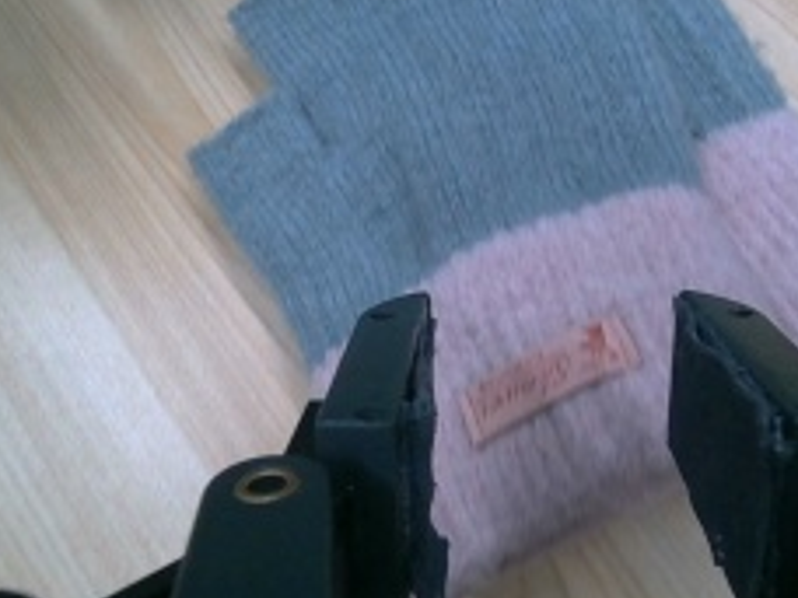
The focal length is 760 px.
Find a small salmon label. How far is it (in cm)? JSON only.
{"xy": [589, 354], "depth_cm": 13.5}
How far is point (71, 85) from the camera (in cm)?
19.6
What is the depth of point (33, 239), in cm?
18.1
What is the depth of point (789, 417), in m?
0.069
